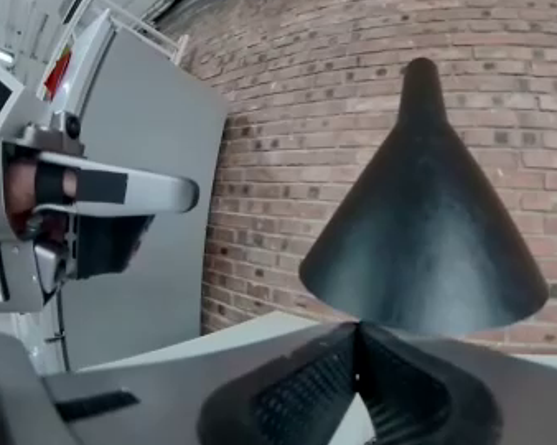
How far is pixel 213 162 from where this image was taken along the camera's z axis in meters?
0.97

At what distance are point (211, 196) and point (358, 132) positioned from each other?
26.05 inches

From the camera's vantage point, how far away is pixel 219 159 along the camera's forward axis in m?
1.08

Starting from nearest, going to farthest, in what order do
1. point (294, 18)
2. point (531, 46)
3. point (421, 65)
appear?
point (421, 65)
point (531, 46)
point (294, 18)

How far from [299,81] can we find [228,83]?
0.42m

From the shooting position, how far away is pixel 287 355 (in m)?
0.08

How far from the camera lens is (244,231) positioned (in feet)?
3.15

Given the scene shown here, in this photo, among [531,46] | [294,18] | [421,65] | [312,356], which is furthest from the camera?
[294,18]

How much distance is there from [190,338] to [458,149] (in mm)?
1061

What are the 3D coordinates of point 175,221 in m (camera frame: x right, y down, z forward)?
(-0.349, 0.001, 0.870)

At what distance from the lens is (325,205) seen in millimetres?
770

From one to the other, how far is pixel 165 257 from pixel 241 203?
0.33m

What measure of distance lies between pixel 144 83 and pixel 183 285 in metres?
0.67

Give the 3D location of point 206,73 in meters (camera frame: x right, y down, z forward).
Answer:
(-0.419, -0.767, 1.233)

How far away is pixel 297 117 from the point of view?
0.86 metres

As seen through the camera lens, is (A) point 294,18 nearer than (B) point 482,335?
No

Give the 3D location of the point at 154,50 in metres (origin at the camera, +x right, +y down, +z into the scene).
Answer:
(-0.419, -0.506, 0.681)

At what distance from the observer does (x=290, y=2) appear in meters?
0.95

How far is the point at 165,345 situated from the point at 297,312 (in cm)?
48.0

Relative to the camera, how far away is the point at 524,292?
0.07 metres

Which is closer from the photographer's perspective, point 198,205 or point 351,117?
point 351,117

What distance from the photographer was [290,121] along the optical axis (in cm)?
87.1
